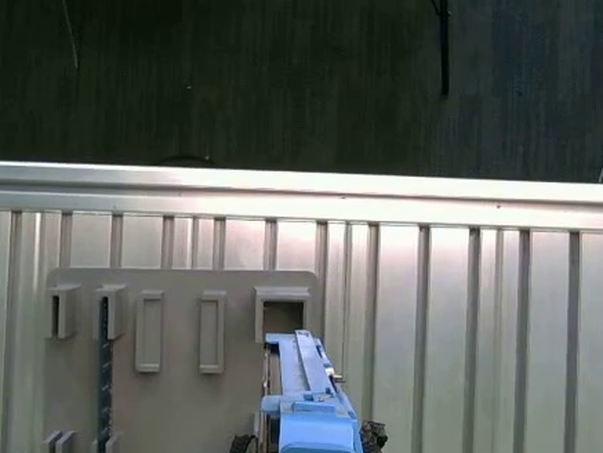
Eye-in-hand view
Prompt: Next: the spot at column 485, row 406 or the spot at column 64, row 53, which is closer to the camera?
Response: the spot at column 485, row 406

Prompt: Next: the spot at column 313, row 136 or the spot at column 588, row 308, which is closer to the camera?
Response: the spot at column 588, row 308

Prompt: Next: the spot at column 574, row 276 or the spot at column 72, row 22, which is closer to the camera?
Response: the spot at column 574, row 276

